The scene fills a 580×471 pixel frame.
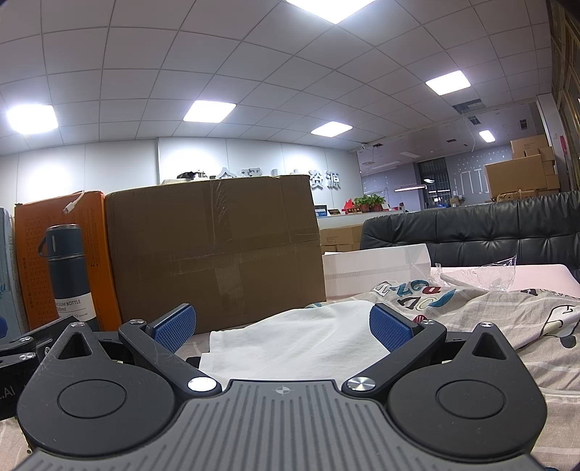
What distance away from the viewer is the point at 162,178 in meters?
3.65

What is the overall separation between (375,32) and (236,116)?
89.74 inches

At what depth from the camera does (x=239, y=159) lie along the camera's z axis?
170.89 inches

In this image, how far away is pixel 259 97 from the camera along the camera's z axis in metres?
3.06

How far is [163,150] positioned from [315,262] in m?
3.92

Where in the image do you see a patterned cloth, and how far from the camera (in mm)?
(506, 319), 209 mm

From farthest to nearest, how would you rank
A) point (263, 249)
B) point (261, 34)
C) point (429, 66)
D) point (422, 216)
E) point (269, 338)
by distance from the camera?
point (429, 66)
point (261, 34)
point (422, 216)
point (263, 249)
point (269, 338)

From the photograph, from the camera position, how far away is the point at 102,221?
38.3 cm

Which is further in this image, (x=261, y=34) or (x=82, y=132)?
(x=82, y=132)

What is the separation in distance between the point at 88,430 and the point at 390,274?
0.61m

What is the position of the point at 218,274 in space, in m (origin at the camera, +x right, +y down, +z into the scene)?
(-0.113, 0.059, 0.471)

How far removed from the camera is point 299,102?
330.9cm

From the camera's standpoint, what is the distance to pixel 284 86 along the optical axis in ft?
9.33

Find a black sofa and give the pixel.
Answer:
[489, 231]

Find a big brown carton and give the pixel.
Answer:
(217, 250)

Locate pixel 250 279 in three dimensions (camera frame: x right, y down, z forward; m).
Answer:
(-0.058, 0.070, 0.493)

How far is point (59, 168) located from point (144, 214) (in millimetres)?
3909

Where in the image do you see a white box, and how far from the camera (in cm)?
[377, 272], 58.5 cm

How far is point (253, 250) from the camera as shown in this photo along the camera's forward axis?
0.50 meters

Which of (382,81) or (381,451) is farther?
(382,81)

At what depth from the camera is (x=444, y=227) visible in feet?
4.52

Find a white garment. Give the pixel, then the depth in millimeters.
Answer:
[290,341], 295 millimeters
